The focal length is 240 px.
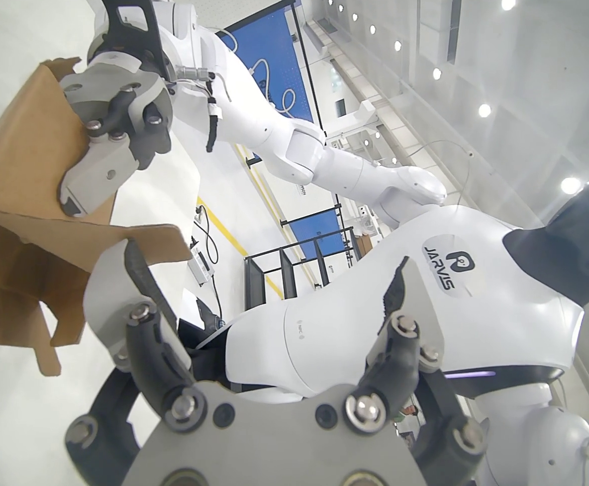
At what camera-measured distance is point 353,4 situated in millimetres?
4998

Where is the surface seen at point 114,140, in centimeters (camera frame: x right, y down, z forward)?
(-10.0, -5.7, 12.4)

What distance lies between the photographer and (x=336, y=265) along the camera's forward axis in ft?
13.85

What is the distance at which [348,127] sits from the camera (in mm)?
5488

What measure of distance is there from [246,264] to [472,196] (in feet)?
14.01

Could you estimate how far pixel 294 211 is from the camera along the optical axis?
13.327 feet

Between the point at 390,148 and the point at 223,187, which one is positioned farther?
the point at 390,148

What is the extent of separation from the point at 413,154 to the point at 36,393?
5.79 meters

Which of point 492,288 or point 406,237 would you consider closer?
point 492,288

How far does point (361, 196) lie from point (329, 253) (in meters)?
3.31

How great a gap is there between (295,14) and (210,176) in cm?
176.2

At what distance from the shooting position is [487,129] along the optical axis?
12.058 ft

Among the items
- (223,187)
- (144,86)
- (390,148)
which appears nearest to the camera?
(144,86)

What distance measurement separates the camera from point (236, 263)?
222.6 cm

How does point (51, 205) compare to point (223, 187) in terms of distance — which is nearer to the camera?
point (51, 205)

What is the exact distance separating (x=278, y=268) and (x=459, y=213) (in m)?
2.54

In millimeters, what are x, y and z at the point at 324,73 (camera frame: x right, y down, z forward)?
(685, -3864, 5457)

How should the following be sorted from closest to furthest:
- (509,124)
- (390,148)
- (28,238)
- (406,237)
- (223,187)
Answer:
(28,238) → (406,237) → (223,187) → (509,124) → (390,148)

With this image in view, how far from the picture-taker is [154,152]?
15.0cm

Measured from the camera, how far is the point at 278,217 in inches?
158.44

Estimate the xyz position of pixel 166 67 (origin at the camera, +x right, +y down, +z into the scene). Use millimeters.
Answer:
(-107, -147, 189)

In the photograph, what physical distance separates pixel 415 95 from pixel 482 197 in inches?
89.19

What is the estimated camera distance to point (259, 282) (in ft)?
8.09
